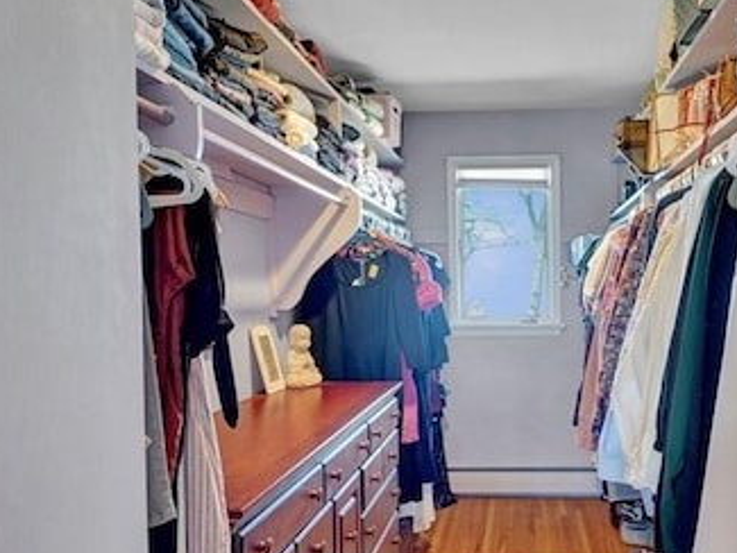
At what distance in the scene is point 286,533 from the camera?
4.67ft

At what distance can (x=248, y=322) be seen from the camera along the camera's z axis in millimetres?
2493

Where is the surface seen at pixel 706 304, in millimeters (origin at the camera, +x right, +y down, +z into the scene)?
(621, 51, 1048)

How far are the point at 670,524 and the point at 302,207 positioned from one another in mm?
1975

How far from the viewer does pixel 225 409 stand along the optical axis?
1342 millimetres

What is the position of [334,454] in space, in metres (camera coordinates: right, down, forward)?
(-0.08, 0.49, 1.75)

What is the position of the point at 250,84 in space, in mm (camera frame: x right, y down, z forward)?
(-310, -537, 1887)

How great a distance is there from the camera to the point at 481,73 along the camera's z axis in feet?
10.5

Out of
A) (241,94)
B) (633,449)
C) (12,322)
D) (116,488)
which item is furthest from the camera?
(241,94)

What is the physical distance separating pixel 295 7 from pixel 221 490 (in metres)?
1.96

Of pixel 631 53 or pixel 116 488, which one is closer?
pixel 116 488

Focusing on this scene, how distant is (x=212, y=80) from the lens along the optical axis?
5.56ft

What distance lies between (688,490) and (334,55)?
2.58 metres

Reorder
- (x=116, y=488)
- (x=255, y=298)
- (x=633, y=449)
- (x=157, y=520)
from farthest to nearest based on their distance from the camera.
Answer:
1. (x=255, y=298)
2. (x=633, y=449)
3. (x=157, y=520)
4. (x=116, y=488)

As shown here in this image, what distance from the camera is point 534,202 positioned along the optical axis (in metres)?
3.94

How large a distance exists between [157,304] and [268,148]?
870 mm

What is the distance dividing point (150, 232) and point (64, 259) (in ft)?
1.88

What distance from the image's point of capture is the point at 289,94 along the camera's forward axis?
213 cm

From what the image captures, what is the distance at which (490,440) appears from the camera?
12.7 feet

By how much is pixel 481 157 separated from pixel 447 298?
0.92 metres

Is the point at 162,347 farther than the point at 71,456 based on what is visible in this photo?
Yes

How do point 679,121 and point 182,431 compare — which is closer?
point 182,431

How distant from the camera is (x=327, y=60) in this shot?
312cm
